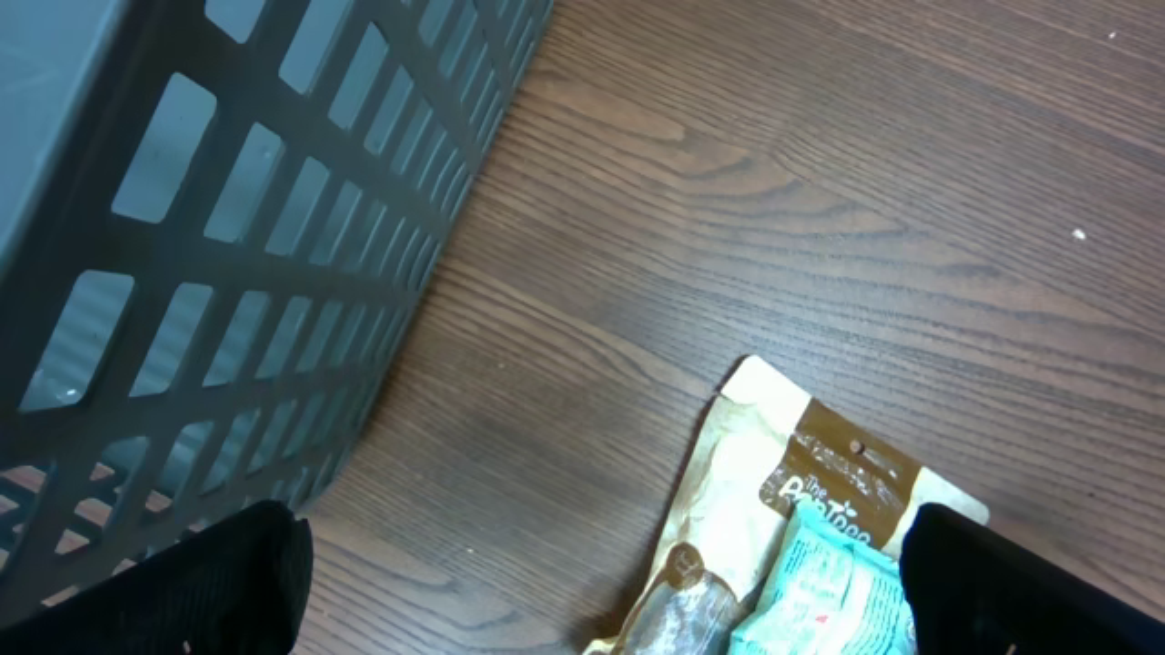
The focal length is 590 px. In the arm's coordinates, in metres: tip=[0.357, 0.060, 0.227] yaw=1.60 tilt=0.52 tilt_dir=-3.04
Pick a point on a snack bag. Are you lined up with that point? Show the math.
Snack bag: at (783, 455)
Going straight down, the gripper lands at: (603, 414)
Error right in the image ≈ 0.095 m
Error up in the image ≈ -0.020 m
Image right, in the arm's axes = (cos(yaw), sin(yaw)) = (cos(1.60), sin(1.60)) = (-0.029, 1.000)
Image up, in the arm's axes = (-sin(yaw), cos(yaw)) = (-1.000, -0.029)
Move = error right × image right + error up × image up = 0.095 × (-0.029, 1.000) + (-0.020) × (-1.000, -0.029) = (0.017, 0.096) m
New position = tip + move = (0.357, 0.060) + (0.017, 0.096) = (0.374, 0.156) m
Length of the move = √(0.017² + 0.096²) = 0.097 m
Lined up (within 0.02 m)? 0.097 ≥ 0.02, so no
